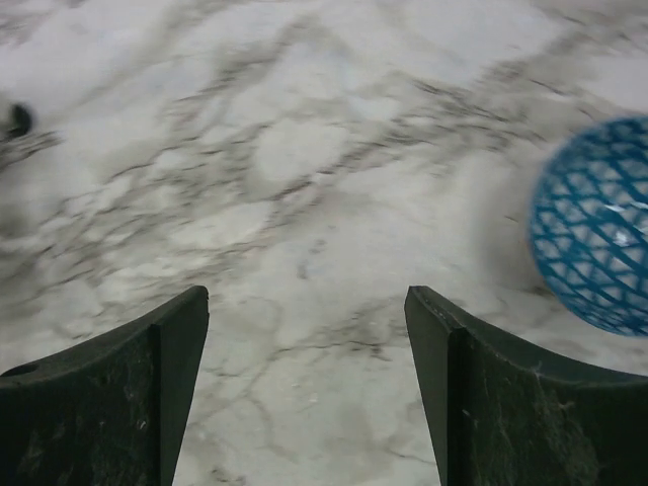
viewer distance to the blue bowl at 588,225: 20 centimetres
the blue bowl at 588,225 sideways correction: 14 centimetres to the right
